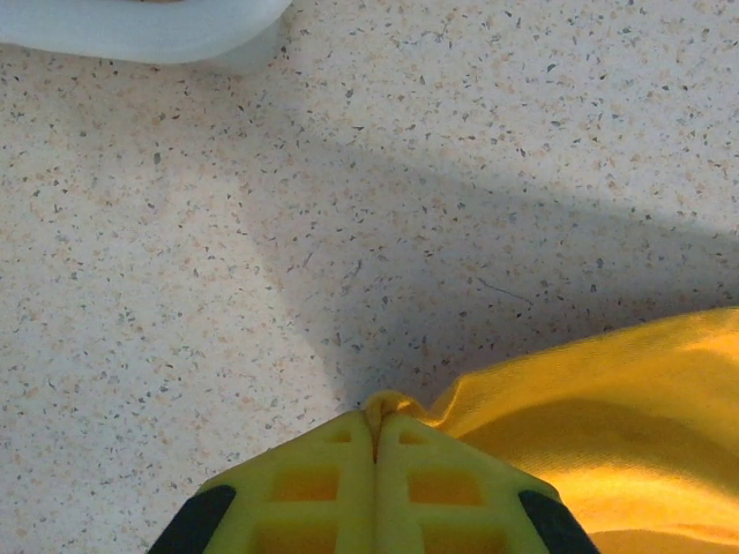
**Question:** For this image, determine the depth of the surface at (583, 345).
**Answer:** approx. 0.18 m

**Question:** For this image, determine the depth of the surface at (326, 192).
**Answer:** approx. 0.21 m

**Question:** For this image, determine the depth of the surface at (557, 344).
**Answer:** approx. 0.20 m

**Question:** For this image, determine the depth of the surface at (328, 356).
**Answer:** approx. 0.21 m

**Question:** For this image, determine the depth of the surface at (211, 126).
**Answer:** approx. 0.21 m

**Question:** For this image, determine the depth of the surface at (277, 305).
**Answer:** approx. 0.21 m

